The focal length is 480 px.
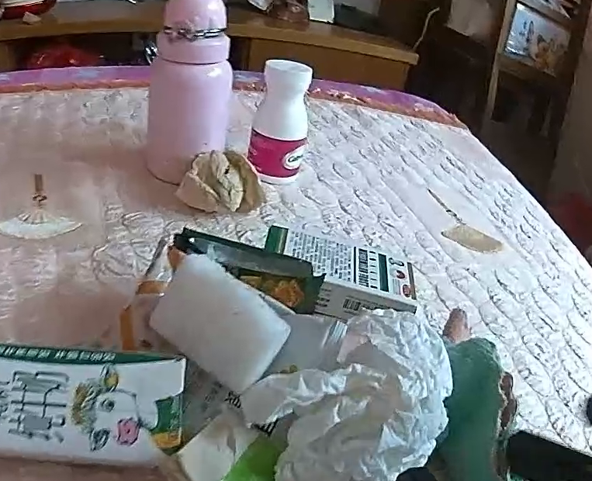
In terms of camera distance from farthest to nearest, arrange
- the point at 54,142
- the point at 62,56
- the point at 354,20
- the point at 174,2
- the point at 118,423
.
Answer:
the point at 354,20
the point at 62,56
the point at 54,142
the point at 174,2
the point at 118,423

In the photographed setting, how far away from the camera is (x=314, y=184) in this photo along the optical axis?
451mm

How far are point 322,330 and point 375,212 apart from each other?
229 millimetres

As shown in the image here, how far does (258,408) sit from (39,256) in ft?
0.667

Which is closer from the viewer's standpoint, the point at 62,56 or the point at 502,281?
the point at 502,281

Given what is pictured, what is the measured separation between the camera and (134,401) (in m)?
0.178

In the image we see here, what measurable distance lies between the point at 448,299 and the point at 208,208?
198 millimetres

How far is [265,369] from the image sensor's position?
0.694 ft

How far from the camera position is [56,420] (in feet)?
0.544

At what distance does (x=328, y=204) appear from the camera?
427mm

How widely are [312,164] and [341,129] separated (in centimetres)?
12.3

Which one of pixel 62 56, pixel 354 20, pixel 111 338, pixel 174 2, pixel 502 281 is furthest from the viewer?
pixel 354 20

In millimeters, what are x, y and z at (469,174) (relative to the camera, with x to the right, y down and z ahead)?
(222, -89, 577)

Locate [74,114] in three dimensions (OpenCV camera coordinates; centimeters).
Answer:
(-24.6, -15.6, 49.9)

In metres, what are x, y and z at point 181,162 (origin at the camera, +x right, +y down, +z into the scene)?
(-0.092, -0.067, 0.387)

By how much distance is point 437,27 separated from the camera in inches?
62.30

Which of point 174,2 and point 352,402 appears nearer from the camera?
point 352,402

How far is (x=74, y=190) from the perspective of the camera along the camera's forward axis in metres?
0.370

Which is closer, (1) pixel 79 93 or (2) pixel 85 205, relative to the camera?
(2) pixel 85 205

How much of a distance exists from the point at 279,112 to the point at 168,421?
0.291 metres

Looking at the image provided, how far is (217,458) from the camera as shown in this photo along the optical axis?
0.176m

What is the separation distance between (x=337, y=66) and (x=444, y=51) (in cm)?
43.4

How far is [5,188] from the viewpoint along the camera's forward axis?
35.6 centimetres
